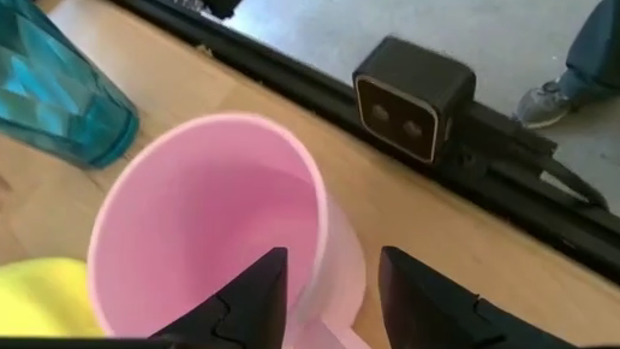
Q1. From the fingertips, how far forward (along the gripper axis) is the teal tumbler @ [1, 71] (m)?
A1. 0.120 m

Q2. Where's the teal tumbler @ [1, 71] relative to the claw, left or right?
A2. Left

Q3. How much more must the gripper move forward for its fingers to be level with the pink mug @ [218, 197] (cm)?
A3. 6.6 cm

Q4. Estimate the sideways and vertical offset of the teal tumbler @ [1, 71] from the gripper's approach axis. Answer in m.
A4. Left by 0.171 m, then up by 0.048 m

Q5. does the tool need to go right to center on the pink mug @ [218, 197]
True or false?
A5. False

